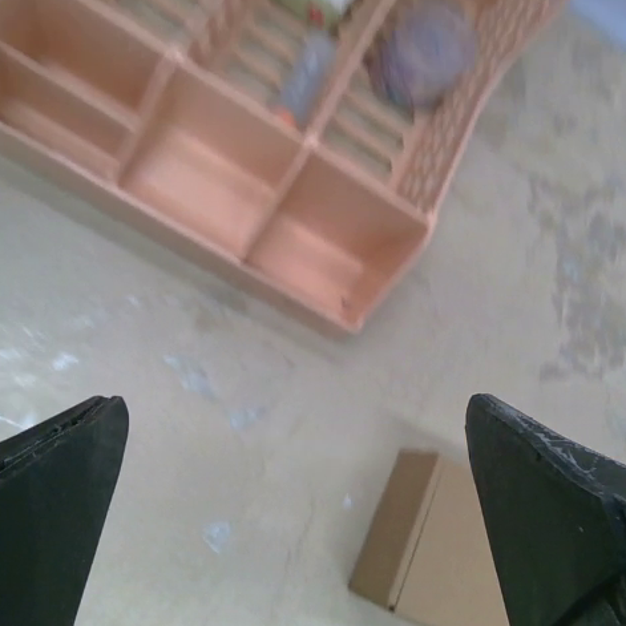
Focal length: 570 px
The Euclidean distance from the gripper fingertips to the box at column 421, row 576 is 21.5 centimetres.
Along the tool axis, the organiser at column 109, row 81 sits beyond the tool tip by 23.3 centimetres.
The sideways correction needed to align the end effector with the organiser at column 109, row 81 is 11.4 centimetres to the left.
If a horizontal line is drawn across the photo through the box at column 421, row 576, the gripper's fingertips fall above it.
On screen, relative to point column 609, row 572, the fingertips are higher.
